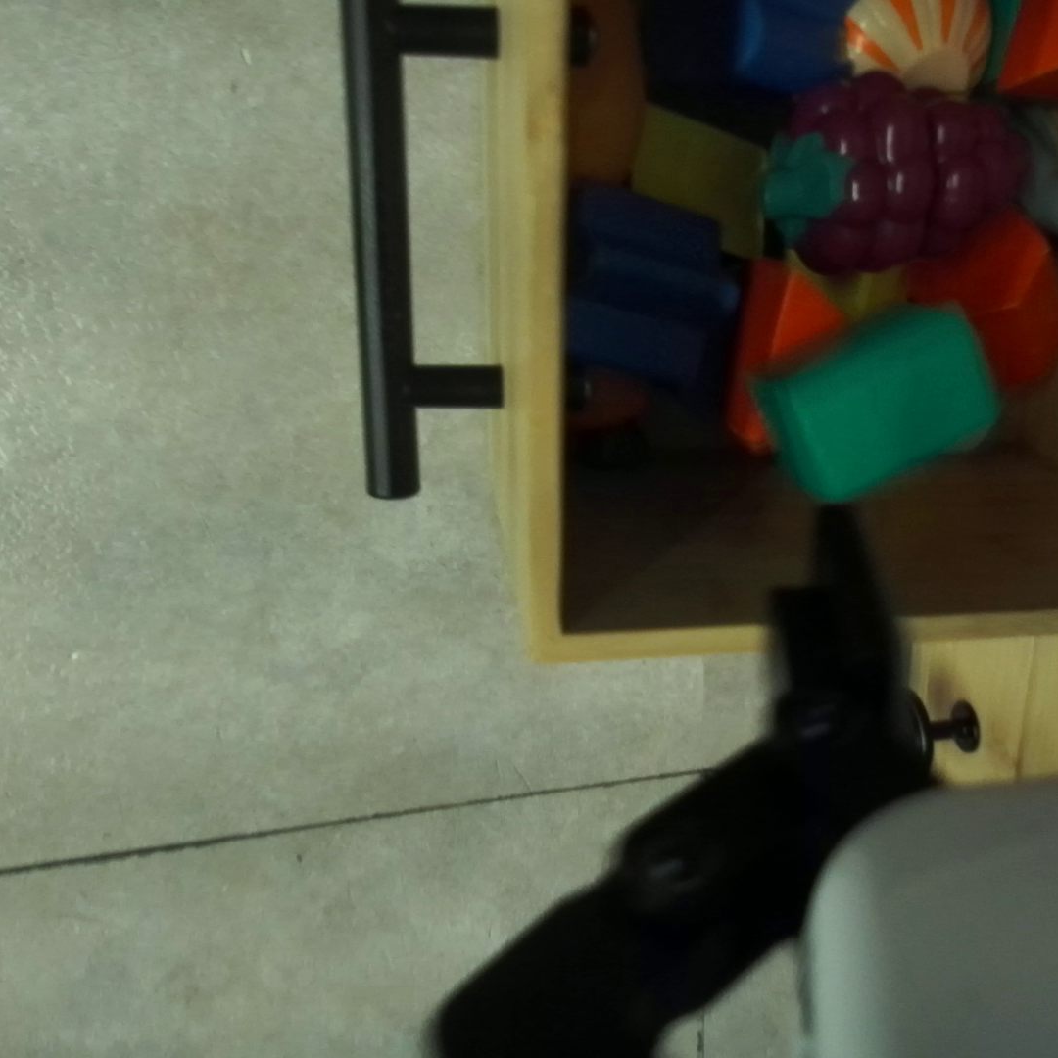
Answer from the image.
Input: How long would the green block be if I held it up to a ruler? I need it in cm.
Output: 5.5
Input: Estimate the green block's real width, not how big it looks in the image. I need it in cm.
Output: 3.6
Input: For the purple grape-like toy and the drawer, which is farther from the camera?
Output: purple grape-like toy
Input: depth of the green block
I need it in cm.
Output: 24.7
